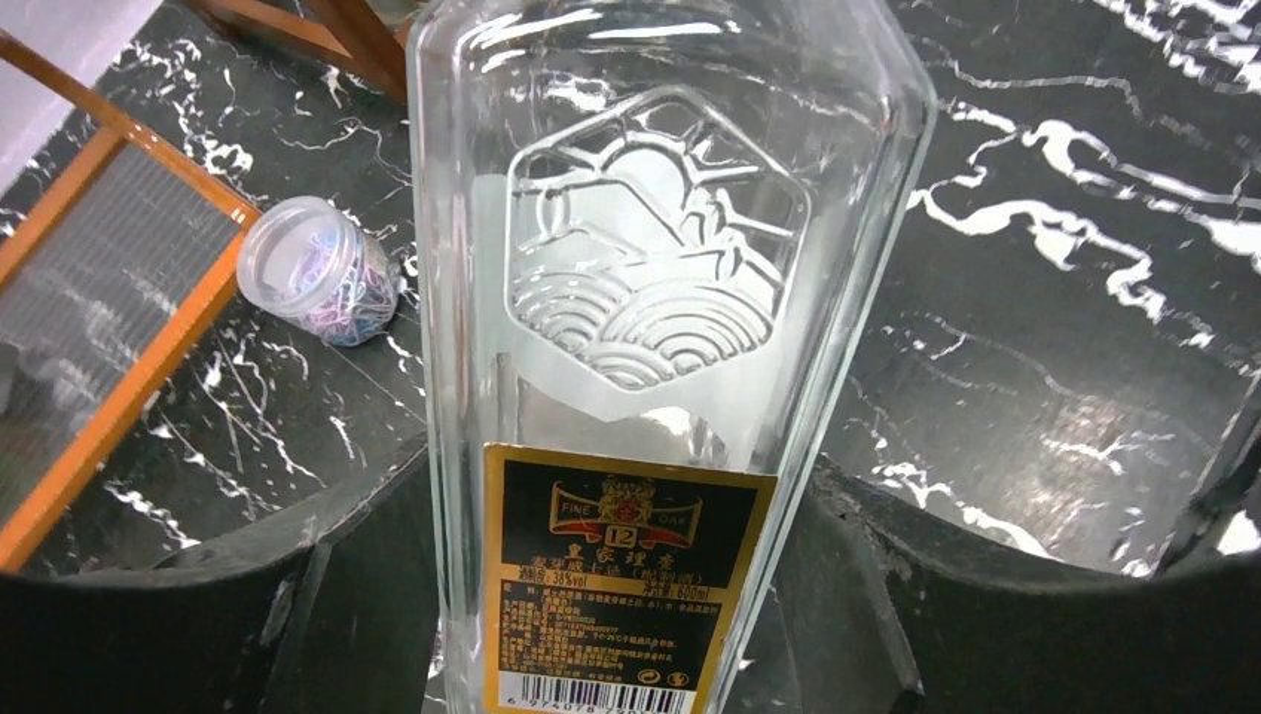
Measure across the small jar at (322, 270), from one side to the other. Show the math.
Physical size ≈ 5.6 cm
Edge pixels: (295, 323), (349, 218)
Size in pixels = √((349 - 295)² + (323 - 218)²) = 118 px
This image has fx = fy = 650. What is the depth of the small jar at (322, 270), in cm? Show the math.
Depth = focal length · physical size / size in pixels = 650 · 5.6 / 118 = 30.8 cm
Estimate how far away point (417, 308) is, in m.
0.338
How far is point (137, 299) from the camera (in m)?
0.397
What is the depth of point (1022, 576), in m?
0.066
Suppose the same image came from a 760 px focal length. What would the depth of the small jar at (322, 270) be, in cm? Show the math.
Depth = focal length · physical size / size in pixels = 760 · 5.6 / 118 = 36.1 cm
